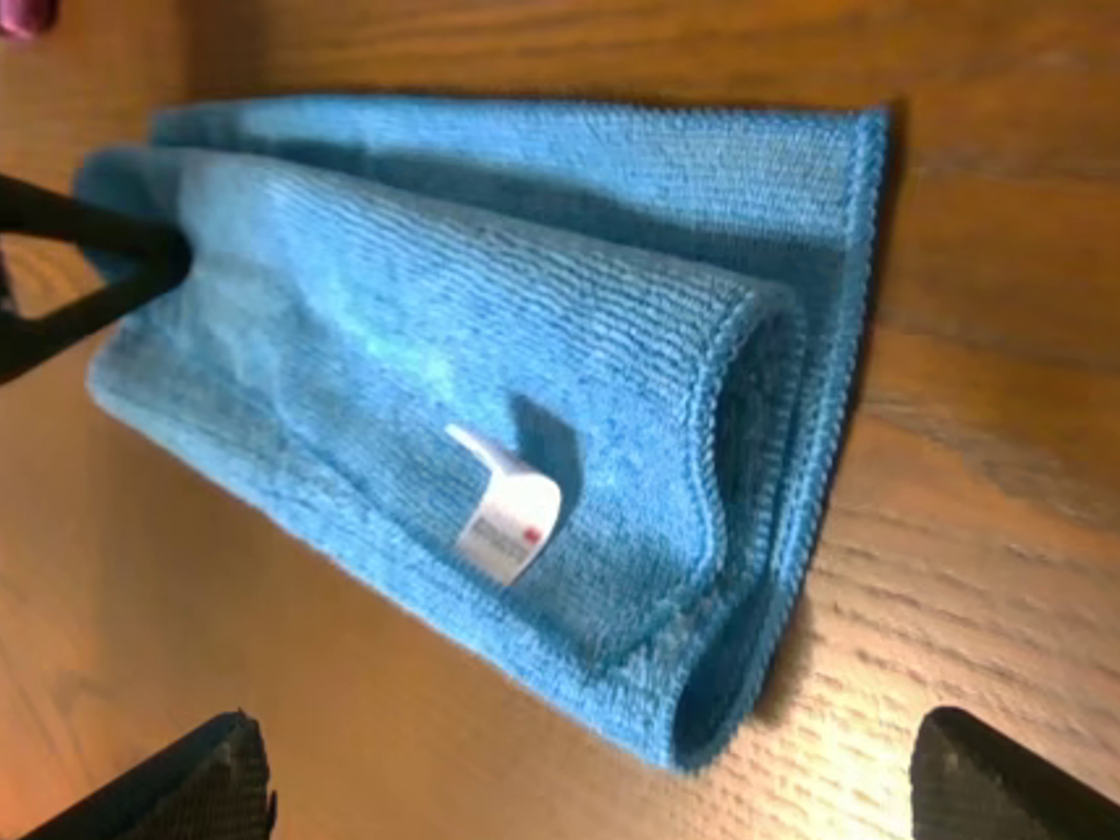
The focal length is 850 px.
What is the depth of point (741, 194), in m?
0.15
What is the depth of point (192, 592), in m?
0.33
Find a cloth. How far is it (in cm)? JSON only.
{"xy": [561, 276], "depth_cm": 15.5}
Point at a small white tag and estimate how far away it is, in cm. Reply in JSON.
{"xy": [508, 532], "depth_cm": 17.9}
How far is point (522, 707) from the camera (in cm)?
19.7
